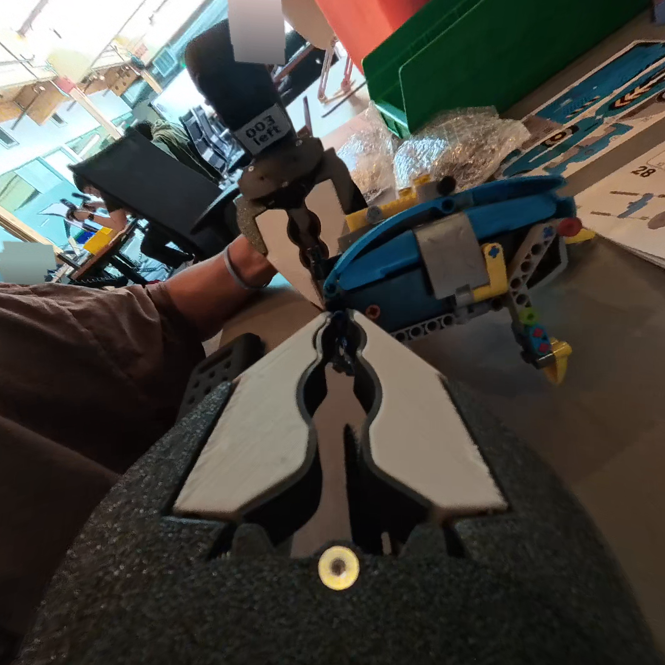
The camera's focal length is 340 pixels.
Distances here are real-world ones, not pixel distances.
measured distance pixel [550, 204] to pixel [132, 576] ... 17.7 centimetres
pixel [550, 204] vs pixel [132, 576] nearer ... Pixel [132, 576]
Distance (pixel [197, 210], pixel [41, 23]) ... 574.0 centimetres
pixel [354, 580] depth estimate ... 4.9 centimetres
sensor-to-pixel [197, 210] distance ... 130.7 centimetres
